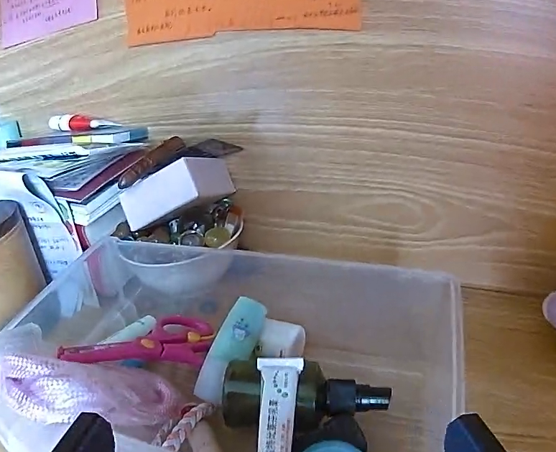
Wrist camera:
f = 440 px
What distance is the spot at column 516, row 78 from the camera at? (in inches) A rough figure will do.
Looks like 11 inches.

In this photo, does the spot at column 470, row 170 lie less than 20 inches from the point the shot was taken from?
Yes.

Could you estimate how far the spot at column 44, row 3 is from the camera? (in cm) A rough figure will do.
Roughly 37 centimetres.

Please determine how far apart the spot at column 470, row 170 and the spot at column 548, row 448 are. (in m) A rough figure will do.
Best guess: 0.21 metres.

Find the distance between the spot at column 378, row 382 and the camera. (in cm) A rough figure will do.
Estimated at 28 centimetres.

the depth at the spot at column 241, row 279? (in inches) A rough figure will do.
The camera is 12 inches from the spot at column 241, row 279.

